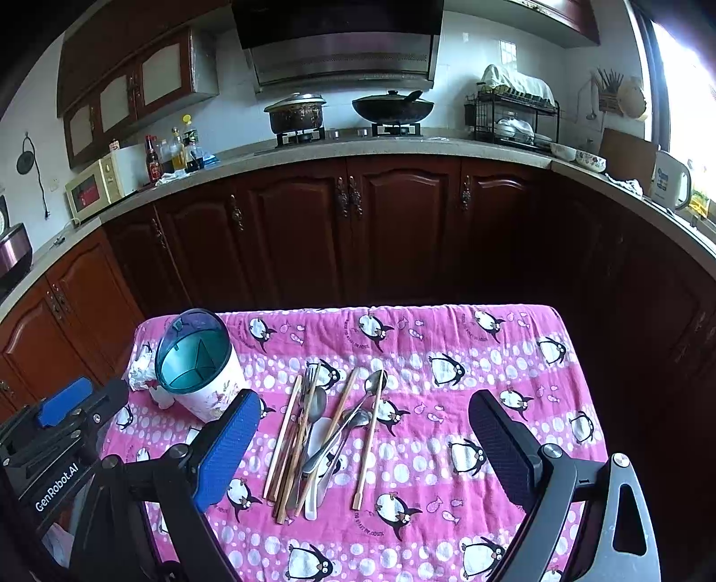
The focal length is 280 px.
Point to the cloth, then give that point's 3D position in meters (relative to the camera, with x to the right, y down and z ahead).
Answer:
(492,358), at (0.211, 0.064, 0.405)

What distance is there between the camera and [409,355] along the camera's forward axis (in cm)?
42.7

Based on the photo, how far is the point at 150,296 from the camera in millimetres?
1123

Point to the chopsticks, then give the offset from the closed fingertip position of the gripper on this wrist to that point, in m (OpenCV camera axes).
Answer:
(281,437), offset (-0.110, 0.127, 0.214)

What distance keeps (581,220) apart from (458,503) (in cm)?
94.4

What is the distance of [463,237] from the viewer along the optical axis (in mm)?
1008

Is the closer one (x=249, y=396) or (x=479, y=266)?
(x=249, y=396)

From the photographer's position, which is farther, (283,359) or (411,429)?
(283,359)

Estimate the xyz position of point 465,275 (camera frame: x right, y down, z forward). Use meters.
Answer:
(0.451, -0.186, 1.126)

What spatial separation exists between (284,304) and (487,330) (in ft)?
3.145

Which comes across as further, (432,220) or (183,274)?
(183,274)

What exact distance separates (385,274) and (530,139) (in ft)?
3.414

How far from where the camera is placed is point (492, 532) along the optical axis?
219 millimetres

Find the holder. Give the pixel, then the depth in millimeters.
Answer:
[201,366], 358 millimeters

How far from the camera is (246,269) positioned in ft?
3.530

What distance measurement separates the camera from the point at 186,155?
36.81 inches

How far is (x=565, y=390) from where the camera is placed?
0.335 m

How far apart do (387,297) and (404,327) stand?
0.767 m

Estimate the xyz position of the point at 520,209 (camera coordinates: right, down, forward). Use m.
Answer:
(0.641, -0.438, 0.915)

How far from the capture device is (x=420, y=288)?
1.165m
